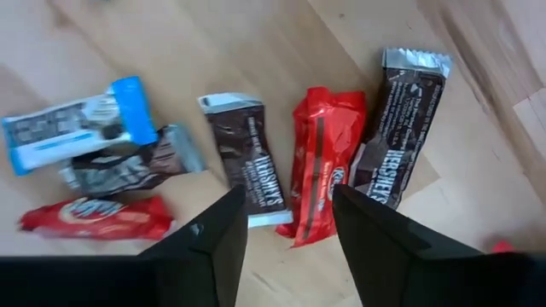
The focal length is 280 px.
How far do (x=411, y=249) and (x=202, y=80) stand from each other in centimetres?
11.3

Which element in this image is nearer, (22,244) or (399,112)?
(399,112)

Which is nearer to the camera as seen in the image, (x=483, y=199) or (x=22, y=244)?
(x=483, y=199)

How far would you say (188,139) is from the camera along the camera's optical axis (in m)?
0.144

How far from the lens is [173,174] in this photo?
0.488 feet

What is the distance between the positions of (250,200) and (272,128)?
1.62 inches

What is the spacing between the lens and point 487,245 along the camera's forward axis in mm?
160

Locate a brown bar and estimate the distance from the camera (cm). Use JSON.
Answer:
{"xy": [252, 170], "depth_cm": 14.3}

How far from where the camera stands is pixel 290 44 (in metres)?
0.125

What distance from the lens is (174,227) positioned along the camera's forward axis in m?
0.166

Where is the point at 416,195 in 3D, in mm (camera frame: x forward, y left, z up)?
(150, -80, -24)

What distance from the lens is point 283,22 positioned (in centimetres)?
12.2

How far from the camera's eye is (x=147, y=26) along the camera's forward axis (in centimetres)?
12.7

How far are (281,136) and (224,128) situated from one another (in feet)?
0.095

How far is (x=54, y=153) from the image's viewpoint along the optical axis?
14.3 centimetres

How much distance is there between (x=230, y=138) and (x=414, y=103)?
0.281 ft

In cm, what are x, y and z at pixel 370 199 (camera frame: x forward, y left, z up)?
(9.0, -3.2, -1.6)

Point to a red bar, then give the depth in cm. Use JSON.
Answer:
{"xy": [320, 162], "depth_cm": 12.7}

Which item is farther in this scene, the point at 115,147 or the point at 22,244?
the point at 22,244
